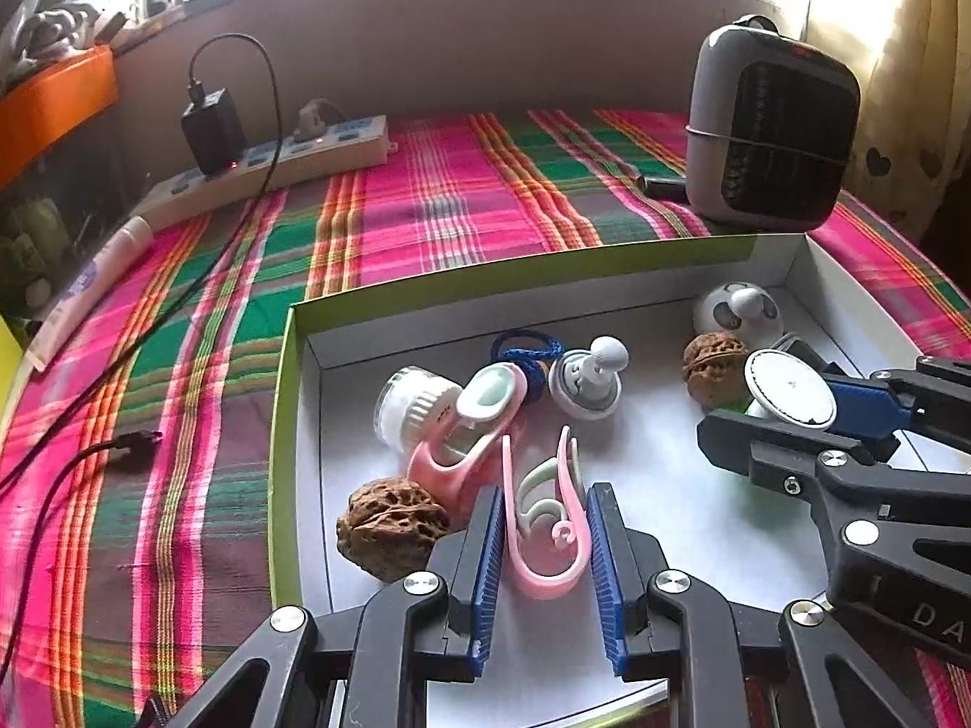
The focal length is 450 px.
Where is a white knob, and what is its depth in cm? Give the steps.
Position in the image: (585, 378)
Opposite edges: (553, 399), (625, 367)
Apparent size = sqrt((625 - 553)^2 + (399 - 367)^2) = 79 px
True size: about 2.6 cm
Distance = focal length * true size / apparent size = 450 * 2.6 / 79 = 14.8 cm
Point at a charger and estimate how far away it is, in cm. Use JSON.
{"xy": [214, 132], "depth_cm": 24.3}
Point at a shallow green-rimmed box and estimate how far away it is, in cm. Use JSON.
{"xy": [514, 270], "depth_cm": 16.2}
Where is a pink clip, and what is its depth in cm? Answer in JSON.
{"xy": [464, 436], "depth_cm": 12.6}
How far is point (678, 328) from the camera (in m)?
0.19
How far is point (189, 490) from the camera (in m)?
0.13
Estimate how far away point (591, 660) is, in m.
0.10
